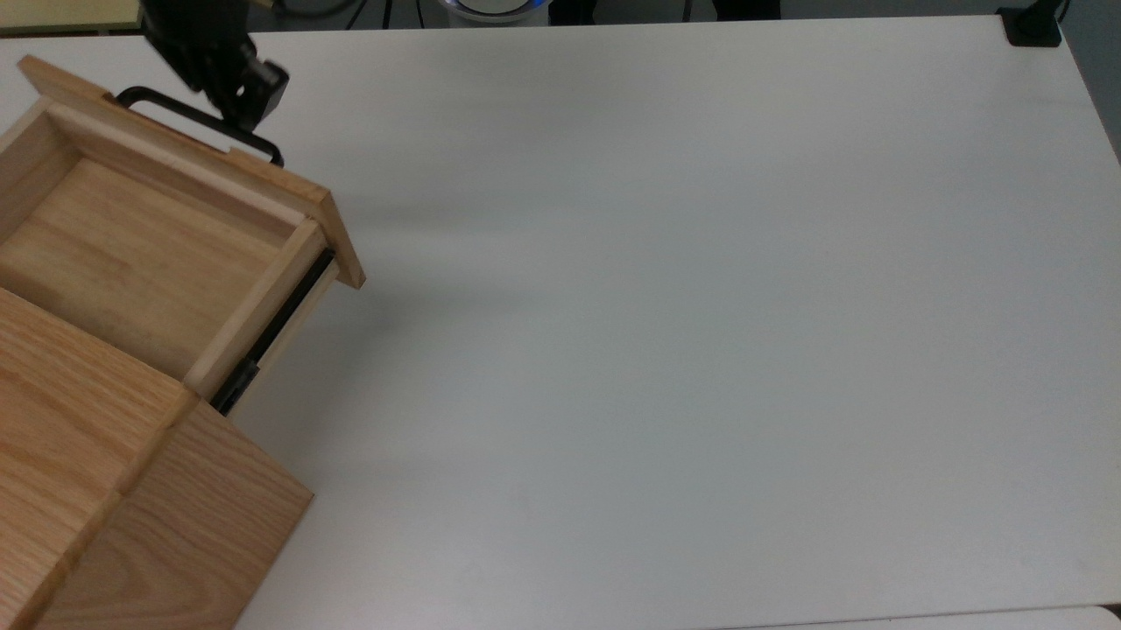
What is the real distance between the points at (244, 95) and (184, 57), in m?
0.058
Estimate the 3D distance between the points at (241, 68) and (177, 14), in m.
0.063
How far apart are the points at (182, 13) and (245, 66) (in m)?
0.062
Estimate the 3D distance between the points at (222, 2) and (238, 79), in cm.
7.3
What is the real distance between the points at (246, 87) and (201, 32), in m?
0.088
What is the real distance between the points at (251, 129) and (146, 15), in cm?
13.9
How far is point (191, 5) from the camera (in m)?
0.549
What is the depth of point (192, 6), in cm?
55.1
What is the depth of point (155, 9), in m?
0.551
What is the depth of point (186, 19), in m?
0.558
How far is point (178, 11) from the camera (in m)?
0.551
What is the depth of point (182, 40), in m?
0.572
